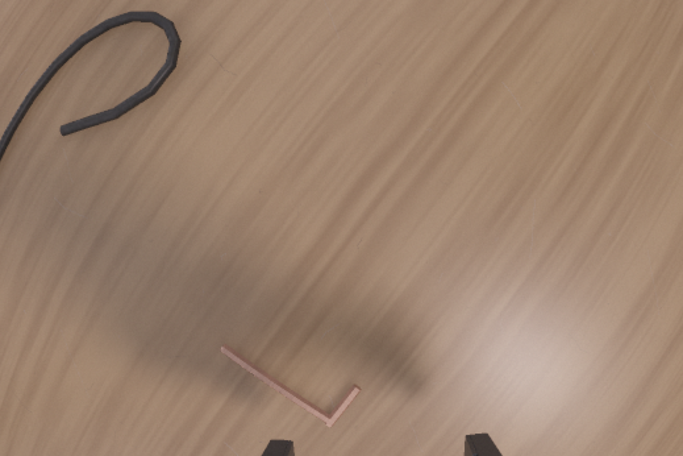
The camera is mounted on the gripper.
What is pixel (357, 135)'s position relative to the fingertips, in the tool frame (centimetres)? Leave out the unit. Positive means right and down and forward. [-0.9, -11.9, 3.7]
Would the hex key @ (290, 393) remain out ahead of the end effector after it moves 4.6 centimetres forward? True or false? false
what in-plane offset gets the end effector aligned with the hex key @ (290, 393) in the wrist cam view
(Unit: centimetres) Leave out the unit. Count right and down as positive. [-3.8, -1.1]
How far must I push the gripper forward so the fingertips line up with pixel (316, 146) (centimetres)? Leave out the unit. 3.6
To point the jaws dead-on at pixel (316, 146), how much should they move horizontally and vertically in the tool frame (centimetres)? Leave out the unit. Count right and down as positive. [-2.6, -11.4]
